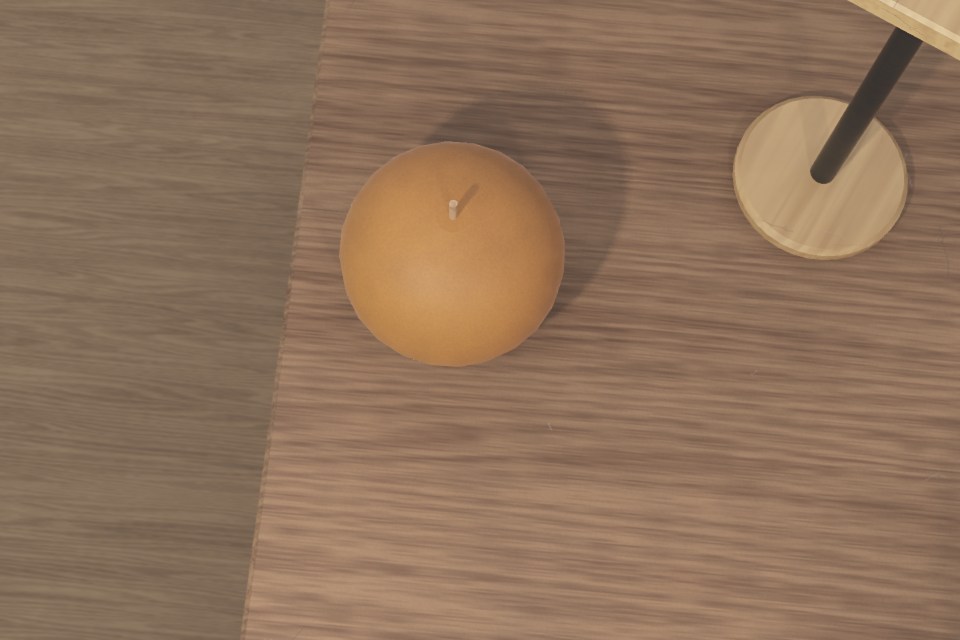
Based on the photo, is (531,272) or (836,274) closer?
(531,272)

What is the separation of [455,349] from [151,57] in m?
0.88

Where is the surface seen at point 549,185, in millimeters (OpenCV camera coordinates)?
(25, -48, 518)

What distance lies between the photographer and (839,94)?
53.1 cm

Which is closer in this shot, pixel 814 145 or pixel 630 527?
pixel 630 527

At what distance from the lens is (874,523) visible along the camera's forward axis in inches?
19.03

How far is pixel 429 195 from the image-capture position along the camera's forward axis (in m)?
0.44

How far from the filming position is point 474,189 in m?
0.44

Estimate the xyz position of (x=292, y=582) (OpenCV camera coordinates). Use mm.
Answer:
(-62, 86, 473)

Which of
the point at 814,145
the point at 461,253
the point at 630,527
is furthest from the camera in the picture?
the point at 814,145

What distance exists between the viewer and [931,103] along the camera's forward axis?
0.53m

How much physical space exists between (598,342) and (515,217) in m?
0.07

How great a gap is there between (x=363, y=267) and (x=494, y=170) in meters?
0.05

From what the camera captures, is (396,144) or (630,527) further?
(396,144)

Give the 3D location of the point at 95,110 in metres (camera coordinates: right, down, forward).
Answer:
(-0.329, -0.180, 1.234)

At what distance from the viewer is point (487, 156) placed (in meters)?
0.46

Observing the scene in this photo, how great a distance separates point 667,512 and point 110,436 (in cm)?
75.6

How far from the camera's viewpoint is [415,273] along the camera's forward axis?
1.441ft

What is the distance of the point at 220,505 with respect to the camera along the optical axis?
3.721 ft

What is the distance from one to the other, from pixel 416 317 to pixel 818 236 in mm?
154

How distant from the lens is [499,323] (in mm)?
448

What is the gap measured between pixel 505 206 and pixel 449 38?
0.378 ft

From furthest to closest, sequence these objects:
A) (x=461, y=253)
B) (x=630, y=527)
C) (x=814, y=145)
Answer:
1. (x=814, y=145)
2. (x=630, y=527)
3. (x=461, y=253)
